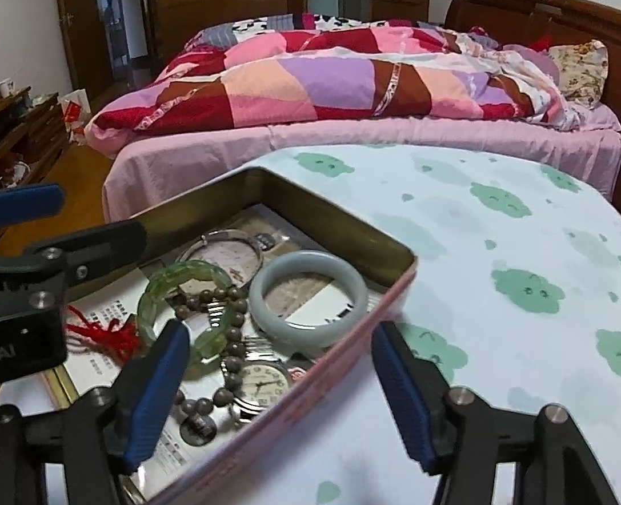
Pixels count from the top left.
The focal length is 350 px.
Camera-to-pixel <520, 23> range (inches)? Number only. 60.3
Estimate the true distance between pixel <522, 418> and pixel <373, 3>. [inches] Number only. 137.7
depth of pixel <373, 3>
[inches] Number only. 103.1
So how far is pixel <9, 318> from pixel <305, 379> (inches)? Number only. 4.3
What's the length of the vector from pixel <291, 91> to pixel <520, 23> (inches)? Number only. 72.9
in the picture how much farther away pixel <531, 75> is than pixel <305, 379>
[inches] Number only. 36.1
